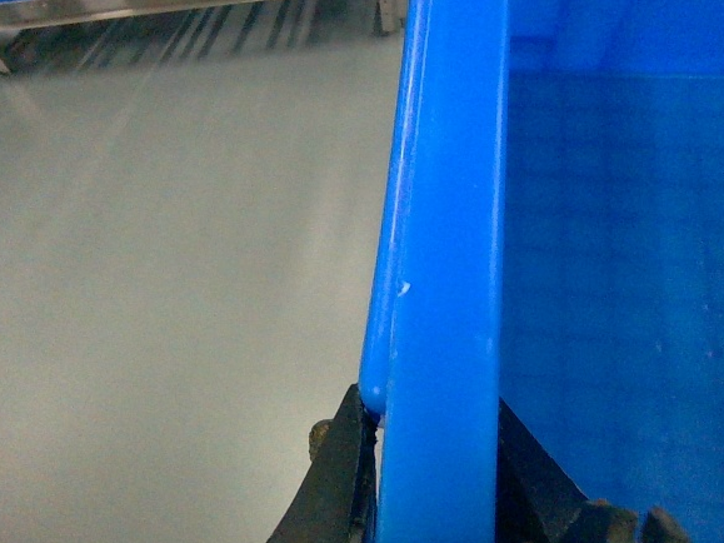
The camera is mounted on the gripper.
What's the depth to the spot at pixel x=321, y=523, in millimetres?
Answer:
roughly 65 mm
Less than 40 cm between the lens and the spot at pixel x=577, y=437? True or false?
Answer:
true
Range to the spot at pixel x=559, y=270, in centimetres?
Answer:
roughly 23.3 cm
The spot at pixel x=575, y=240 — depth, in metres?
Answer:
roughly 0.236 m
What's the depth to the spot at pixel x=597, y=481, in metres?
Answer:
roughly 0.198 m
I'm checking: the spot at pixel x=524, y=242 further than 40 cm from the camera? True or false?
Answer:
false
